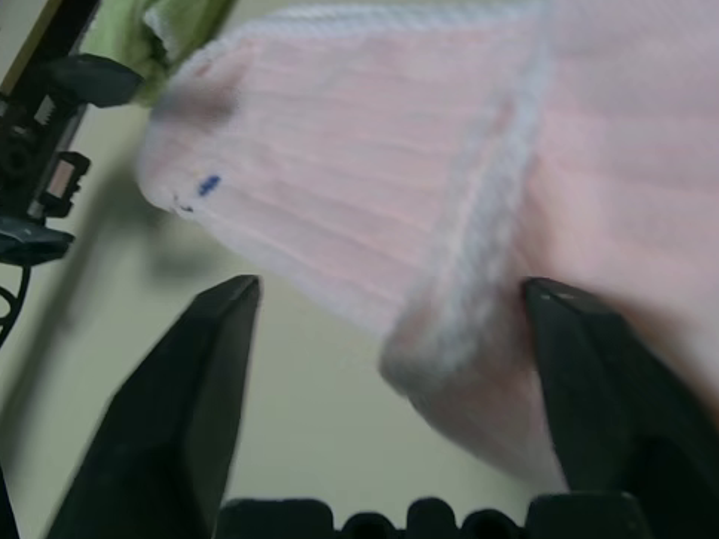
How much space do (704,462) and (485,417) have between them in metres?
0.053

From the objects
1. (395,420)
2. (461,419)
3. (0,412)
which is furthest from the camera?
(0,412)

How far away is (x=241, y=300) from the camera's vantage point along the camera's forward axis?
109 mm

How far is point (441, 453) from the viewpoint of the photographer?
156 millimetres

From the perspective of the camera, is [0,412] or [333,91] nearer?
[333,91]

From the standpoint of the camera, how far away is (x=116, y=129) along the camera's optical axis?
1.397 feet

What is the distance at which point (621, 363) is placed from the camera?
8.7cm

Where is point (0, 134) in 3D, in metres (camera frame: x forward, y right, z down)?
(0.263, -0.169, -0.064)

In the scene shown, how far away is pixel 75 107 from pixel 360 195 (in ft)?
0.579

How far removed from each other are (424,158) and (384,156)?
1.9 centimetres

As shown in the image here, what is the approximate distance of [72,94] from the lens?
0.925ft

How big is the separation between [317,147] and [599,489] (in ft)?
0.579

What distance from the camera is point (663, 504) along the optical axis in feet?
0.254

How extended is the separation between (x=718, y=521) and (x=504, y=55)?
156 mm

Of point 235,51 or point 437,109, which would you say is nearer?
point 437,109

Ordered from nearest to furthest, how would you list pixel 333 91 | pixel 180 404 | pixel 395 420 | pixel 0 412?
1. pixel 180 404
2. pixel 395 420
3. pixel 333 91
4. pixel 0 412

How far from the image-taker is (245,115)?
11.16 inches

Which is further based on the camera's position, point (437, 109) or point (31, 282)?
point (31, 282)

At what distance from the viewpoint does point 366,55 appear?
9.43 inches

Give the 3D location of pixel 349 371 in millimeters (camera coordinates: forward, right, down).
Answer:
(187, -3, 33)

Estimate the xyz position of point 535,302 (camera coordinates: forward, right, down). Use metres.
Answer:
(0.114, 0.034, 0.006)

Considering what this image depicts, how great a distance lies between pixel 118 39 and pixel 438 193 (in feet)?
0.935

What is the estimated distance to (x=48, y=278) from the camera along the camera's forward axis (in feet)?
1.305
